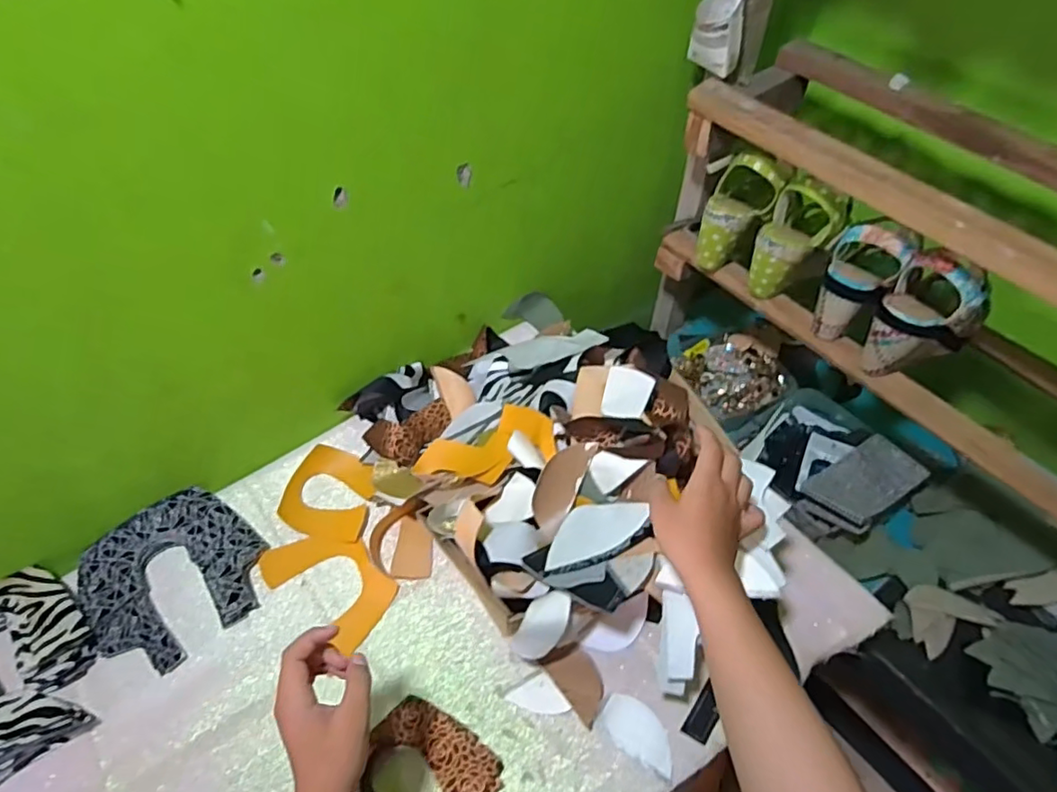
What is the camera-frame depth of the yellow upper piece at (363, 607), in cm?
72.1
